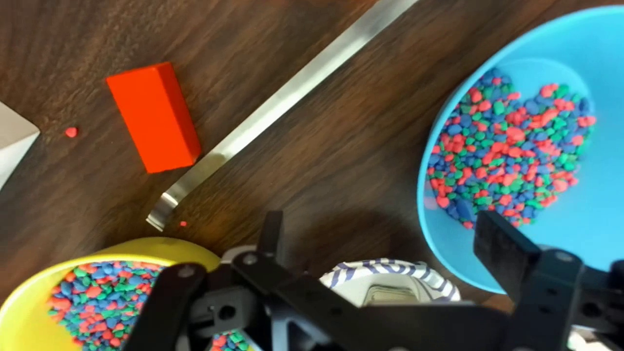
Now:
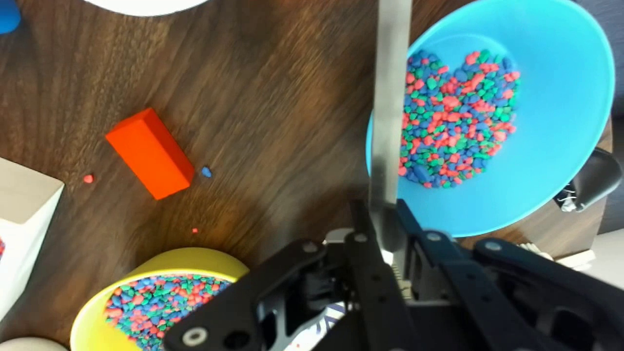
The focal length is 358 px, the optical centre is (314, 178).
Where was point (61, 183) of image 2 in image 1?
[36, 130]
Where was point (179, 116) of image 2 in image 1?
[201, 80]
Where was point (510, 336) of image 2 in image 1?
on the gripper
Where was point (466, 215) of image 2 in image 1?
hidden
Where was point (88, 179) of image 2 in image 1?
[71, 133]
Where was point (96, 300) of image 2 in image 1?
[38, 280]
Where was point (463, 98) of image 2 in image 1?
[529, 133]
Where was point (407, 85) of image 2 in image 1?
[471, 103]
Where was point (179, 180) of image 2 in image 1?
[182, 155]
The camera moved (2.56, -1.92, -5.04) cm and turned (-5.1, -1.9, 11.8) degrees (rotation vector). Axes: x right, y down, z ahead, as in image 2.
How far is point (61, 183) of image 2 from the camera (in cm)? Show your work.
Same point in image 1: (36, 130)
Lens distortion: small
With the camera's turn undone = (36, 130) rotated by (5.1, 1.9, -11.8) degrees = (45, 155)
Disparity in y = 155 - 183 = -28 px
Pixels from centre = 155 - 178 = -23 px
Depth = (focal length * move down - pixels from centre * move ahead) / disparity = (358 * (-1.92) - (-23) * (-5.04)) / (-28) = (-687.36 - 115.92) / (-28) = -803.28 / (-28) = 28.7 cm
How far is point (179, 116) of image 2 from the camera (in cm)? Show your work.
Same point in image 1: (201, 80)
Lens distortion: small
With the camera's turn undone = (201, 80) rotated by (5.1, 1.9, -11.8) degrees = (190, 71)
Disparity in y = 71 - 116 = -45 px
Pixels from centre = 71 - 178 = -107 px
Depth = (focal length * move down - pixels from centre * move ahead) / disparity = (358 * (-1.92) - (-107) * (-5.04)) / (-45) = (-687.36 - 539.28) / (-45) = -1226.64 / (-45) = 27.3 cm
